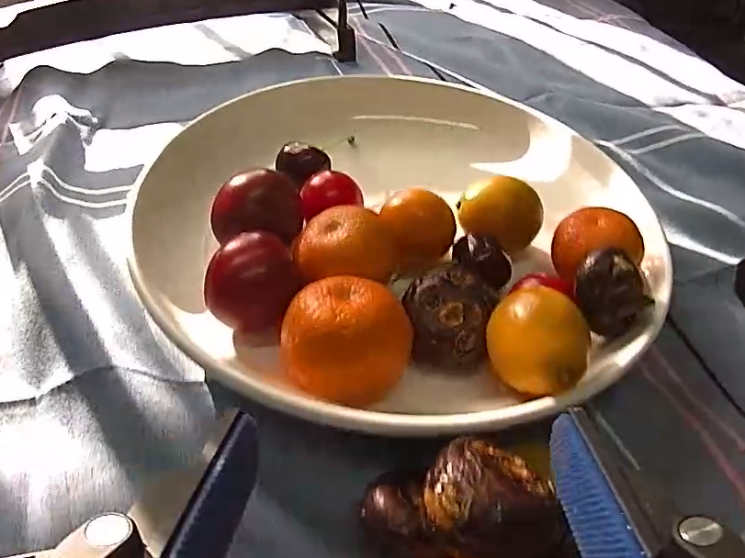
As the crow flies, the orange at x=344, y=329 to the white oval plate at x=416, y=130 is 0.197 meters.
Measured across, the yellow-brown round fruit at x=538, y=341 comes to 0.036 meters.
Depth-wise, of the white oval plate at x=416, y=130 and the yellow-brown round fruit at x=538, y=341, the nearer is the yellow-brown round fruit.
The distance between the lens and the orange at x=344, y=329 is 0.186 meters.
